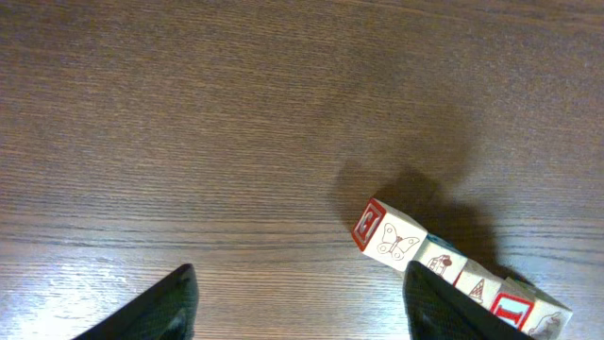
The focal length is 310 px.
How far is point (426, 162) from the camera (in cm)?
20.7
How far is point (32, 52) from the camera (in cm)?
17.2
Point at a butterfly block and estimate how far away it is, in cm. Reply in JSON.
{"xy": [389, 235], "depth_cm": 18.2}
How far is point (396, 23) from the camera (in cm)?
18.7
